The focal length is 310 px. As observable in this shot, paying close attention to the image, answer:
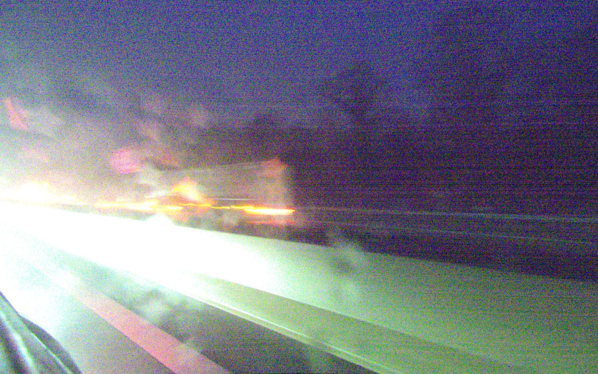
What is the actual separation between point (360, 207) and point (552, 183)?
18117 millimetres

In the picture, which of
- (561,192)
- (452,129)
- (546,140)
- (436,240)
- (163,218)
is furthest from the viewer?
(546,140)

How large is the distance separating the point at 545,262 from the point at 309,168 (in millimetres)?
19602

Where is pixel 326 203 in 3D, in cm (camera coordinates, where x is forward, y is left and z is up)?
(4101, -422, -230)

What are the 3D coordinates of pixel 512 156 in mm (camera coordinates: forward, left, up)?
(28756, -20207, 2652)

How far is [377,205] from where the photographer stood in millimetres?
35902

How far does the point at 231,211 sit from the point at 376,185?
2202 centimetres

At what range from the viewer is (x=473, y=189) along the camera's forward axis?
31792 millimetres

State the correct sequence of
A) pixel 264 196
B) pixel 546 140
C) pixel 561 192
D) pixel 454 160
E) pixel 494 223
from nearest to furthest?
pixel 264 196
pixel 494 223
pixel 561 192
pixel 454 160
pixel 546 140

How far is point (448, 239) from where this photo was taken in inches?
154

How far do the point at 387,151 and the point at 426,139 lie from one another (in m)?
12.7

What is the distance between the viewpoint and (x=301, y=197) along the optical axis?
2229cm

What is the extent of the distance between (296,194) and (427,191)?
1935cm

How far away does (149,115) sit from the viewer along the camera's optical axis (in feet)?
5.61

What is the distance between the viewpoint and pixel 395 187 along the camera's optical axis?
37436mm

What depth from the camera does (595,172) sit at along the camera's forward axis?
26.9 meters

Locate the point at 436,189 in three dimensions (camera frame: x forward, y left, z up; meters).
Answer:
(34.75, -15.85, -0.42)

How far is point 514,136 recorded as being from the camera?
30.0m

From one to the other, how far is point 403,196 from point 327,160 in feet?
35.1

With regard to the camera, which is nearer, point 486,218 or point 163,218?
point 163,218

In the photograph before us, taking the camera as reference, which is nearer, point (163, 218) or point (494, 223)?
point (163, 218)

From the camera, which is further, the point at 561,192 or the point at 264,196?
the point at 561,192

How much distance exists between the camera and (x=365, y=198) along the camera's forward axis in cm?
3869
